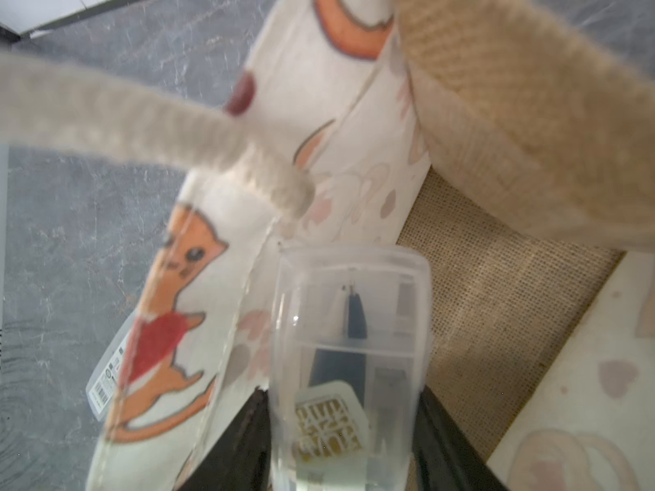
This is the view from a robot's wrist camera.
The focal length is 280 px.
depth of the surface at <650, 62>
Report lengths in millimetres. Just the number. 133
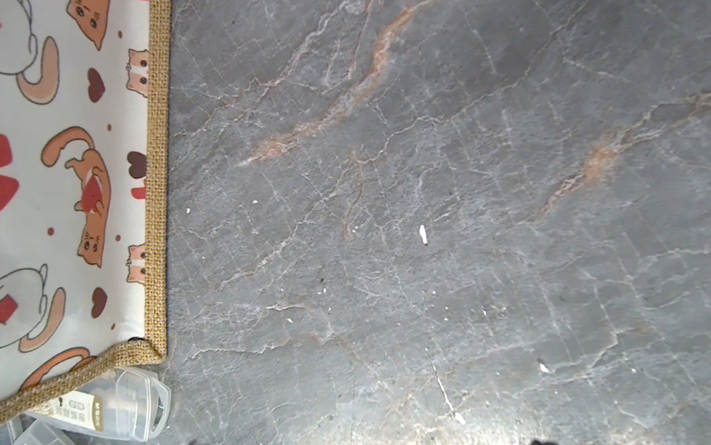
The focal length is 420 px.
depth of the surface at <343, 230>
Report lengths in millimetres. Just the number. 226
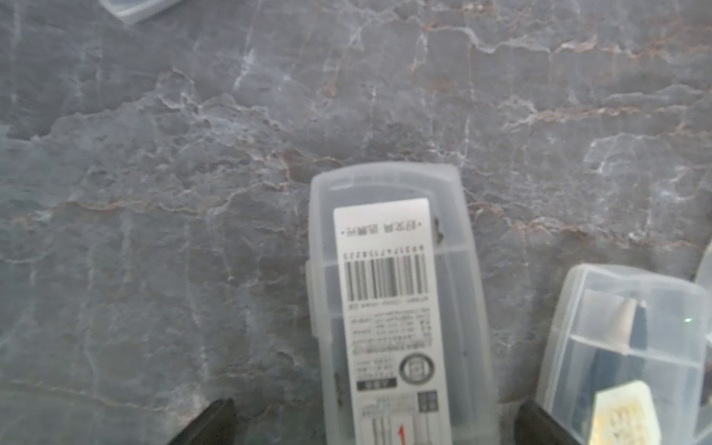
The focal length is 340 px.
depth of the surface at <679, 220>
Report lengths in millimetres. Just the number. 112
